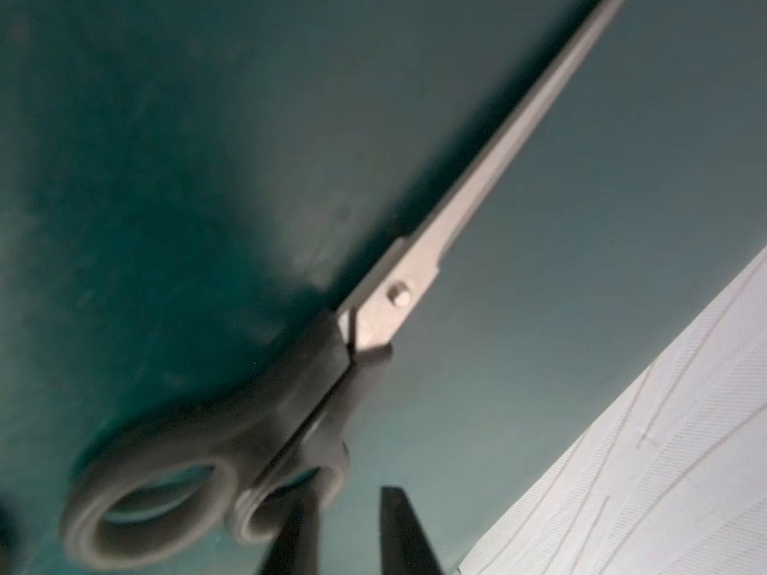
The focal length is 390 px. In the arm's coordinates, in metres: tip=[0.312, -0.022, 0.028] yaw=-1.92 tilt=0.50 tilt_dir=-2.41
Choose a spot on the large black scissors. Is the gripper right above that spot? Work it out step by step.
Large black scissors: at (260, 441)
Where the gripper would land: (305, 459)
Gap right in the image ≈ -0.012 m
Gap up in the image ≈ 0.027 m
Image right, in the arm's axes = (cos(yaw), sin(yaw)) = (cos(-1.92), sin(-1.92)) = (-0.342, -0.940)
Image up, in the arm's axes = (-sin(yaw), cos(yaw)) = (0.940, -0.342)
Move = gap right * image right + gap up * image up = -0.012 * (-0.342, -0.940) + 0.027 * (0.940, -0.342) = (0.029, 0.002) m
Goal = tip + move = (0.312, -0.022) + (0.029, 0.002) = (0.341, -0.020) m
Distance to move = sqrt(0.029^2 + 0.002^2) = 0.029 m
Lined up (within 0.02 m)? 0.029 >= 0.02, so no
